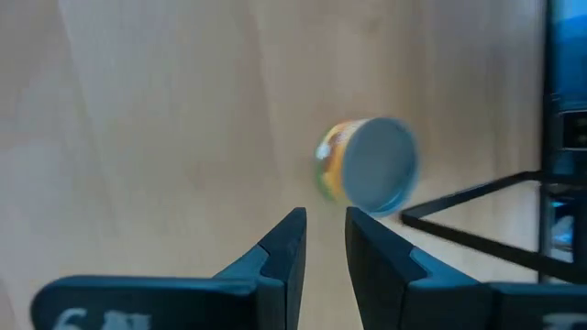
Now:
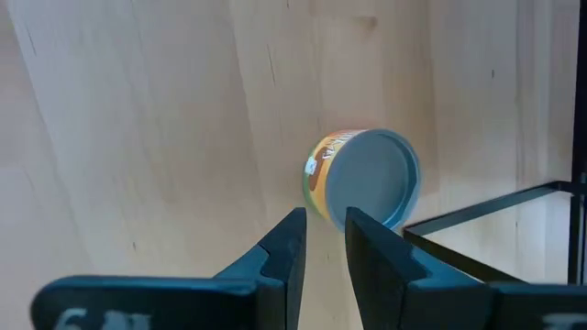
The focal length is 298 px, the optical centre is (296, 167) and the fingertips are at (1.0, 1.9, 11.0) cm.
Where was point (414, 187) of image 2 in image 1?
[413, 171]
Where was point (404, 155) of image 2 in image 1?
[407, 141]
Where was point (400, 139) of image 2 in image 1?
[403, 126]
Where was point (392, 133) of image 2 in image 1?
[395, 121]
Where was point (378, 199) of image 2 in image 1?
[385, 180]
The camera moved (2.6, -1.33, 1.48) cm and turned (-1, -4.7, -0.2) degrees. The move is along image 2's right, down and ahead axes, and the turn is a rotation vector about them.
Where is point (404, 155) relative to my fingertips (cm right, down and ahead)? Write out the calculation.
Match in image 1: (407, 141)
Lens distortion: small
Corrected for the turn = (407, 141) rotated by (1, 4.7, 0.2) degrees = (436, 135)
Parallax in x = 436 - 404 = 32 px
Pixels from centre = 436 - 296 = 140 px
Depth = (focal length · move right - pixels from centre · move ahead) / parallax = (298 · 2.6 - 140 · 1.48) / 32 = (774.8 - 207.2) / 32 = 567.6 / 32 = 17.7 cm
Right of the camera = (x - centre x) · depth / focal length = (404 - 296) · 17.7 / 298 = 6.4 cm
Down from the camera = (y - centre y) · depth / focal length = (155 - 167) · 17.7 / 298 = -0.7 cm
From the fingertips = (right, down, depth) - fingertips = (6.4, -0.7, 17.7) - (1.0, 1.9, 11.0) = (5.4, -2.6, 6.7) cm
Is that point where the fingertips would close? no
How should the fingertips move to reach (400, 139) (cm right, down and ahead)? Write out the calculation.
Match in image 1: (403, 126)
Lens distortion: small
Corrected for the turn = (403, 126) rotated by (1, 4.7, 0.2) degrees = (432, 120)
Parallax in x = 432 - 400 = 32 px
Pixels from centre = 432 - 296 = 136 px
Depth = (focal length · move right - pixels from centre · move ahead) / parallax = (298 · 2.6 - 136 · 1.48) / 32 = (774.8 - 201.28) / 32 = 573.52 / 32 = 17.9 cm
Right of the camera = (x - centre x) · depth / focal length = (400 - 296) · 17.9 / 298 = 6.2 cm
Down from the camera = (y - centre y) · depth / focal length = (139 - 167) · 17.9 / 298 = -1.7 cm
From the fingertips = (right, down, depth) - fingertips = (6.2, -1.7, 17.9) - (1.0, 1.9, 11.0) = (5.2, -3.6, 6.9) cm
Is that point where the fingertips would close? no
